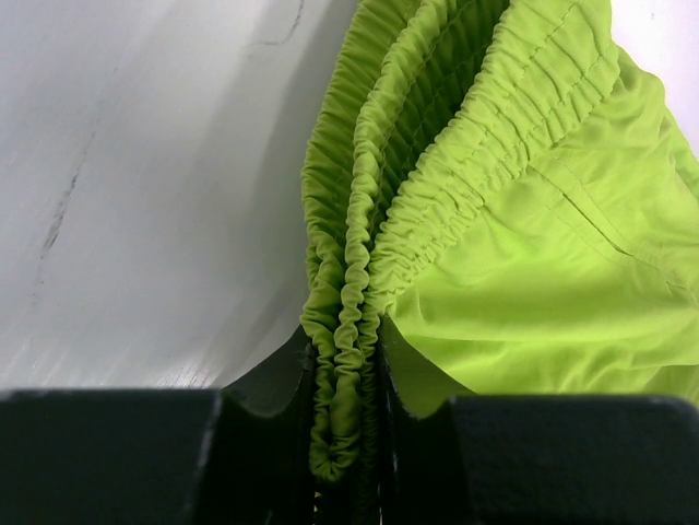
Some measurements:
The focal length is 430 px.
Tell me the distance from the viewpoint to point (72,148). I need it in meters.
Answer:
Maybe 0.117 m.
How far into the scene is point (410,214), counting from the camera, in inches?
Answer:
About 5.7 in from the camera.
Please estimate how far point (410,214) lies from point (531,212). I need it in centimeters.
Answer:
Looks like 10.8 cm.
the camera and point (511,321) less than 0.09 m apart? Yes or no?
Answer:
No
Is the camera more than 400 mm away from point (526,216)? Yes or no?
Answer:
No
